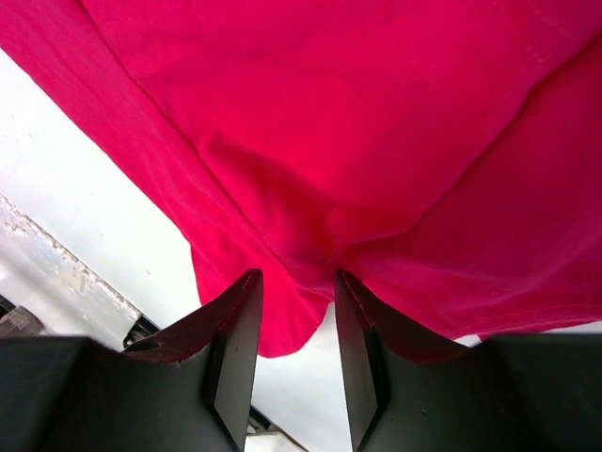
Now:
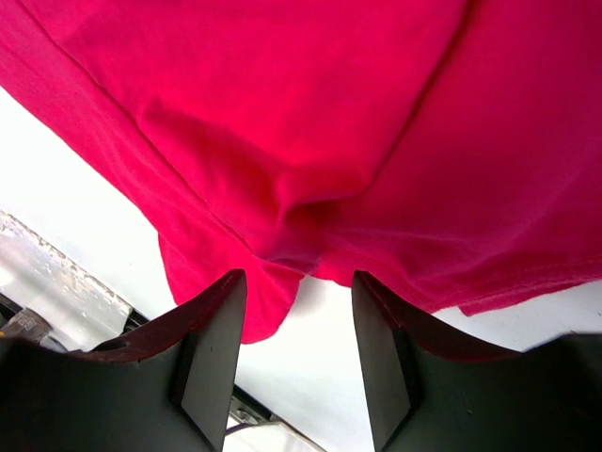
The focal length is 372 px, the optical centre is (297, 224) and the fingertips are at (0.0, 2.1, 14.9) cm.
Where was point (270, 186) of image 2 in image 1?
[321, 221]
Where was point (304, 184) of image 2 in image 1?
[354, 220]
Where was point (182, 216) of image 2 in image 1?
[224, 236]
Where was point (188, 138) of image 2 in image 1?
[247, 171]
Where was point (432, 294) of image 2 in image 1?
[457, 322]
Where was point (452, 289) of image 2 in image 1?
[476, 319]
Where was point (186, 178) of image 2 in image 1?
[243, 207]
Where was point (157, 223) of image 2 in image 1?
[197, 241]
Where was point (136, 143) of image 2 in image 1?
[196, 170]
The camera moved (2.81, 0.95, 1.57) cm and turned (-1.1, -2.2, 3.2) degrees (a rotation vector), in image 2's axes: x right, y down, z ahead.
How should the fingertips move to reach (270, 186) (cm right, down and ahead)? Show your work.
In image 1: (321, 221)
Lens distortion: small
Corrected for the turn = (321, 221) rotated by (1.1, 2.2, -3.2) degrees = (335, 212)
Shift in x = 335 - 270 = 65 px
Pixels from centre = 335 - 297 = 38 px
Depth = (focal length * move right - pixels from centre * move ahead) / shift = (372 * 2.81 - 38 * 1.57) / 65 = (1045.32 - 59.66) / 65 = 985.66 / 65 = 15.2 cm
Right of the camera = (x - centre x) * depth / focal length = (270 - 297) * 15.2 / 372 = -1.1 cm
Down from the camera = (y - centre y) * depth / focal length = (186 - 224) * 15.2 / 372 = -1.6 cm
From the fingertips = (right, down, depth) - fingertips = (-1.1, -1.6, 15.2) - (0.0, 2.1, 14.9) = (-1.1, -3.7, 0.3) cm
Between the fingers? no
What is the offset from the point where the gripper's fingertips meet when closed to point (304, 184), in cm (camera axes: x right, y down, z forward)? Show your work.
In image 1: (354, 220)
Lens distortion: small
Corrected for the turn = (354, 220) rotated by (1.1, 2.2, -3.2) degrees = (368, 209)
Shift in x = 368 - 304 = 64 px
Pixels from centre = 368 - 297 = 71 px
Depth = (focal length * move right - pixels from centre * move ahead) / shift = (372 * 2.81 - 71 * 1.57) / 64 = (1045.32 - 111.47) / 64 = 933.85 / 64 = 14.6 cm
Right of the camera = (x - centre x) * depth / focal length = (304 - 297) * 14.6 / 372 = 0.3 cm
Down from the camera = (y - centre y) * depth / focal length = (184 - 224) * 14.6 / 372 = -1.6 cm
From the fingertips = (right, down, depth) - fingertips = (0.3, -1.6, 14.6) - (0.0, 2.1, 14.9) = (0.3, -3.7, -0.3) cm
Between the fingers? no
